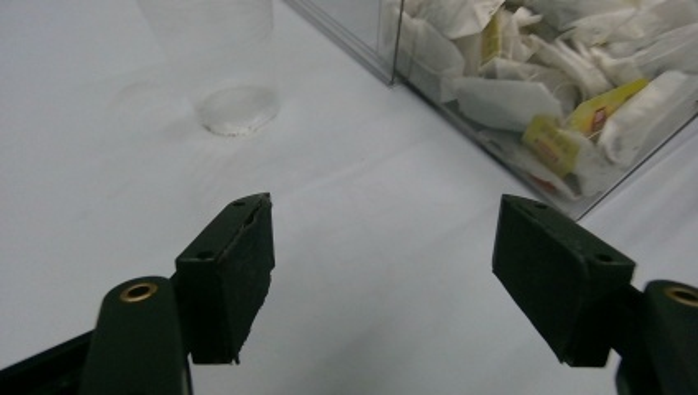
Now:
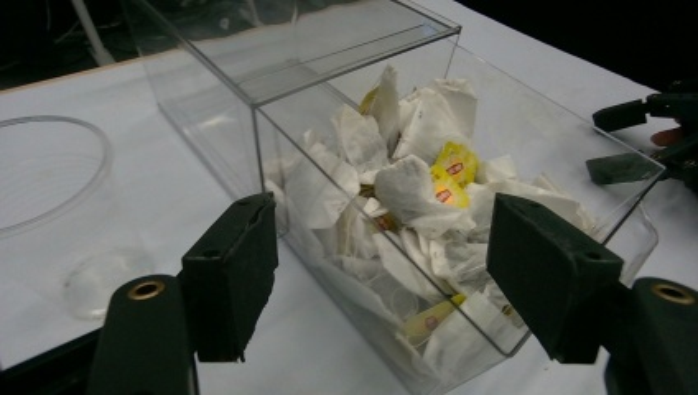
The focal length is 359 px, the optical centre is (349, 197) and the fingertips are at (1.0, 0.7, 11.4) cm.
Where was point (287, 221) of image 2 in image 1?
[412, 53]
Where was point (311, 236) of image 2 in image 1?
[452, 49]
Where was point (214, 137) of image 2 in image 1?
out of view
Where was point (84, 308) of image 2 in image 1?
[218, 127]
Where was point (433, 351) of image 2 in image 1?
[610, 137]
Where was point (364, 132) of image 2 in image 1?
out of view
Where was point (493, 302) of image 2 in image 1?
[692, 75]
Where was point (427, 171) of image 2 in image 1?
out of view
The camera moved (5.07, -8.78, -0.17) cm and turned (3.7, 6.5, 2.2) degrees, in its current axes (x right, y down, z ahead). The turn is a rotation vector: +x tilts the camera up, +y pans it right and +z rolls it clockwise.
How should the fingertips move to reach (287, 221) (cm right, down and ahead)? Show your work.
Same point in image 1: (412, 53)
Lens distortion: small
Without the rotation = (412, 53) rotated by (-3.7, -6.5, -2.2) degrees = (365, 79)
Shift in y = 79 - 221 = -142 px
Pixels from centre = 79 - 197 = -118 px
Depth = (focal length * move down - pixels from centre * move ahead) / shift = (359 * (-8.78) - (-118) * (-0.17)) / (-142) = (-3152.02 - 20.06) / (-142) = -3172.08 / (-142) = 22.3 cm
Right of the camera = (x - centre x) * depth / focal length = (287 - 349) * 22.3 / 359 = -3.9 cm
Down from the camera = (y - centre y) * depth / focal length = (221 - 197) * 22.3 / 359 = 1.5 cm
Offset = (right, down, depth) - fingertips = (-3.9, 1.5, 22.3) - (1.0, 0.7, 11.4) = (-4.9, 0.8, 10.9) cm
Would closing now pinch that exact spot? no
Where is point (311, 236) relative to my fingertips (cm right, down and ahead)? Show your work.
Same point in image 1: (452, 49)
Lens distortion: small
Without the rotation = (452, 49) rotated by (-3.7, -6.5, -2.2) degrees = (402, 76)
Shift in y = 76 - 236 = -160 px
Pixels from centre = 76 - 197 = -121 px
Depth = (focal length * move down - pixels from centre * move ahead) / shift = (359 * (-8.78) - (-121) * (-0.17)) / (-160) = (-3152.02 - 20.57) / (-160) = -3172.59 / (-160) = 19.8 cm
Right of the camera = (x - centre x) * depth / focal length = (311 - 349) * 19.8 / 359 = -2.1 cm
Down from the camera = (y - centre y) * depth / focal length = (236 - 197) * 19.8 / 359 = 2.2 cm
Offset = (right, down, depth) - fingertips = (-2.1, 2.2, 19.8) - (1.0, 0.7, 11.4) = (-3.1, 1.5, 8.4) cm
Would closing now pinch that exact spot? no
